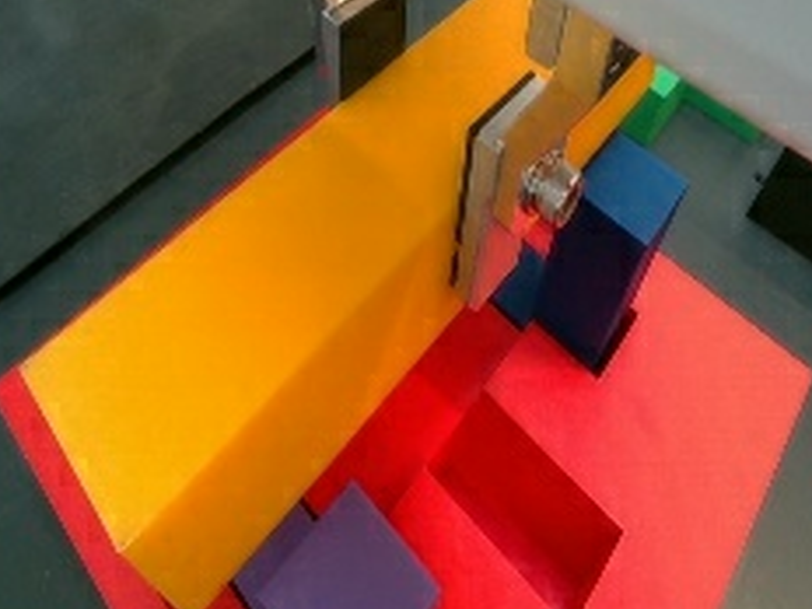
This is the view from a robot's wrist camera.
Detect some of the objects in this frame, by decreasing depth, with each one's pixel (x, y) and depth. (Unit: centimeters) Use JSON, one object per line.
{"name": "green block", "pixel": [747, 131], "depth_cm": 36.0}
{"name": "green block", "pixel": [666, 92], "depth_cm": 33.4}
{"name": "blue block", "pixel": [516, 299], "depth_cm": 24.4}
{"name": "blue block", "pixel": [593, 274], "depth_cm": 19.4}

